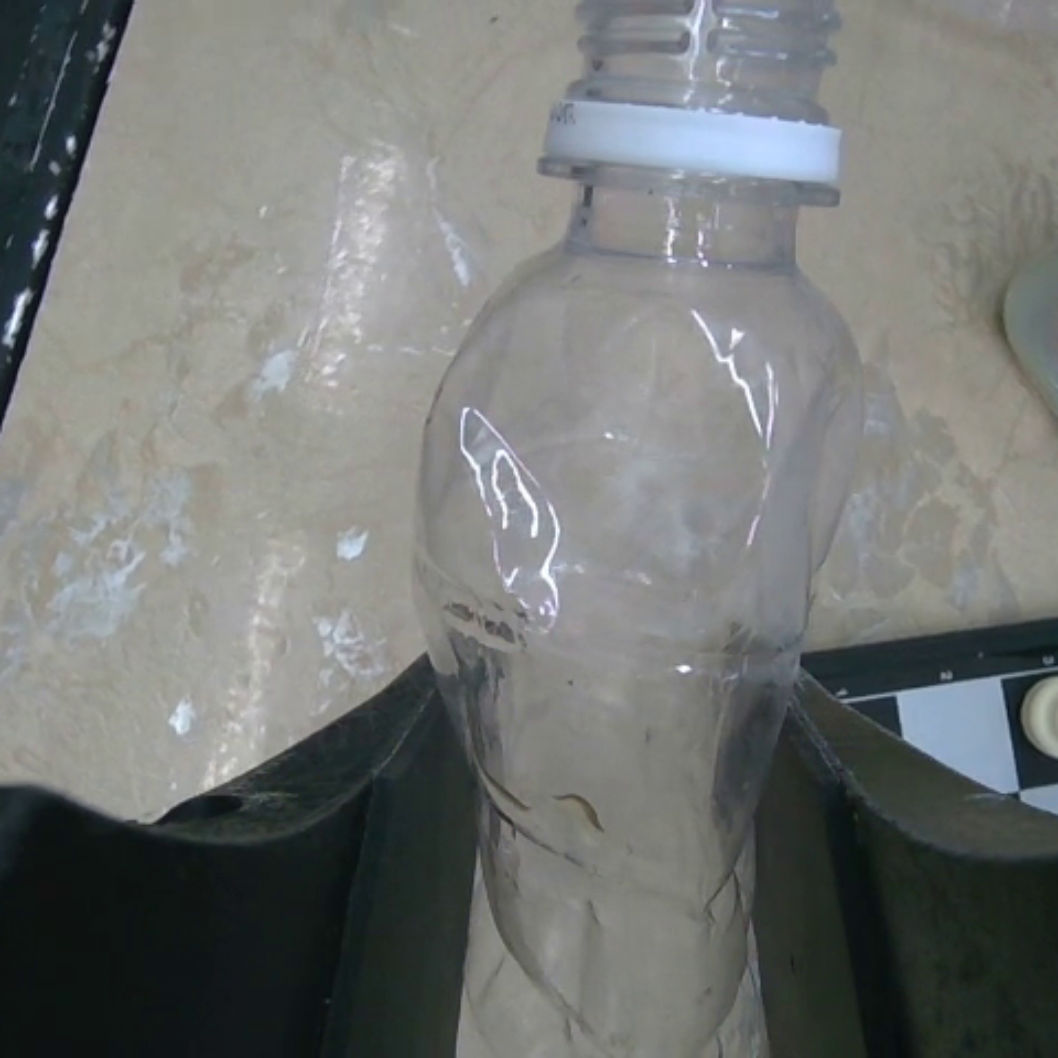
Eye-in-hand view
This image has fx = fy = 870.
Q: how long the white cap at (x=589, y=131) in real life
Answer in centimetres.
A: 2.8 cm
